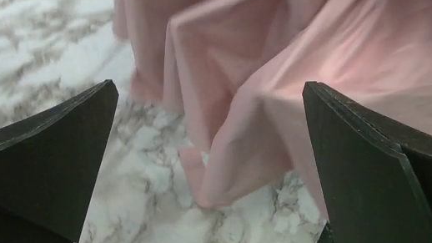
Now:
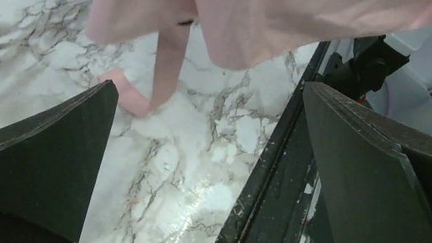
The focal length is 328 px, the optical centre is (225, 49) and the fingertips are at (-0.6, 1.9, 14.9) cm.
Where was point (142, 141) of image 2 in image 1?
[209, 212]
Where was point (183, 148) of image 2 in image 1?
[247, 218]
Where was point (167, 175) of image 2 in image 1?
out of view
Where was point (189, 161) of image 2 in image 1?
[253, 231]
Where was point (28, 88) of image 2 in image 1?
[117, 168]
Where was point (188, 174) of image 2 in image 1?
out of view
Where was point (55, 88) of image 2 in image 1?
[137, 166]
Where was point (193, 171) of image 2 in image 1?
[258, 241]
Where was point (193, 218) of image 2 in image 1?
out of view
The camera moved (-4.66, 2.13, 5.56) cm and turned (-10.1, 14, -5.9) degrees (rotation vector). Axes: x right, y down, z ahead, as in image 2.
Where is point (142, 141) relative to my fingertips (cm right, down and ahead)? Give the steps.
Same point in image 1: (209, 212)
Lens distortion: small
Corrected for the turn = (209, 212) rotated by (10.1, -14, 5.9) degrees = (116, 144)
Shift in x = 116 − 142 = -26 px
Pixels from centre = 116 − 225 = -109 px
Depth = (focal length × move right − pixels from centre × move ahead) / shift = (328 × (-4.66) − (-109) × 5.56) / (-26) = (-1528.48 − (-606.04)) / (-26) = -922.44 / (-26) = 35.5 cm
Right of the camera = (x − centre x) × depth / focal length = (142 − 225) × 35.5 / 328 = -9.0 cm
Down from the camera = (y − centre y) × depth / focal length = (141 − 49) × 35.5 / 328 = 10.0 cm
From the fingertips = (right, down, depth) − fingertips = (-9.0, 10.0, 35.5) − (-0.6, 1.9, 14.9) = (-8.4, 8.1, 20.6) cm
Between the fingers? no
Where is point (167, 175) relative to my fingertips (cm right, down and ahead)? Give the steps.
Same point in image 1: out of view, so can't triangulate
Depth by eye ≈ 35.1 cm
Right of the camera = (x − centre x) × depth / focal length = (167 − 225) × 35.1 / 328 = -6.2 cm
Down from the camera = (y − centre y) × depth / focal length = (175 − 49) × 35.1 / 328 = 13.5 cm
From the fingertips = (right, down, depth) − fingertips = (-6.2, 13.5, 35.1) − (-0.6, 1.9, 14.9) = (-5.6, 11.6, 20.2) cm
Between the fingers? no
